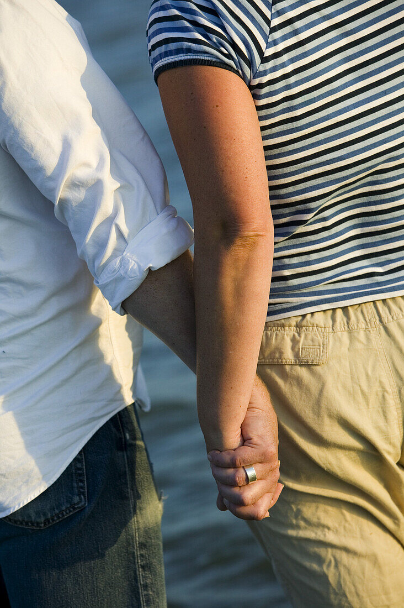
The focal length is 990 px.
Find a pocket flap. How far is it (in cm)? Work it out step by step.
Position in the image: (293, 345)
Endpoints: (260, 346), (327, 345)
Apparent size = √((327 − 260)² + (346 − 345)²) = 67 px
Real size ≈ 8.2 cm
Depth = focal length × real size / apparent size = 990 × 8.2 / 67 = 121.2 cm
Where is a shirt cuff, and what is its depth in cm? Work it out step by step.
Position in the image: (145, 256)
Endpoints: (105, 296), (184, 219)
Apparent size = √((184 − 105)² + (296 − 219)²) = 110 px
Real size ≈ 12.8 cm
Depth = focal length × real size / apparent size = 990 × 12.8 / 110 = 115.2 cm
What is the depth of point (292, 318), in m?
1.211
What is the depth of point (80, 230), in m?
1.154
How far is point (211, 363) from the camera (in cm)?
115.3
